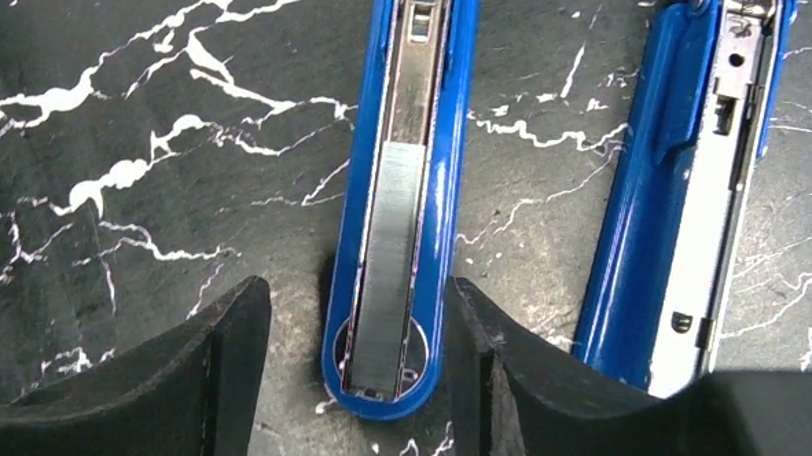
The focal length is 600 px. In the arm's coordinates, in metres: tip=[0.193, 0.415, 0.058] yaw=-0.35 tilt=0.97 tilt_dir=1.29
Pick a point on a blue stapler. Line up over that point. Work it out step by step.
Blue stapler: at (697, 140)
Spot straight below the gripper: (358, 288)
Error right in the image ~ 0.090 m
Error up in the image ~ 0.038 m
Image right, in the arm's axes = (cos(yaw), sin(yaw)) = (cos(-0.35), sin(-0.35)) = (0.939, -0.343)
Image up, in the arm's axes = (-sin(yaw), cos(yaw)) = (0.343, 0.939)
Move = error right * image right + error up * image up = 0.090 * (0.939, -0.343) + 0.038 * (0.343, 0.939) = (0.098, 0.005) m
Target = tip + move = (0.193, 0.415) + (0.098, 0.005) = (0.291, 0.420) m
Length of the move = sqrt(0.098**2 + 0.005**2) = 0.098 m
Already lined up (within 0.02 m)? 0.098 >= 0.02, so no
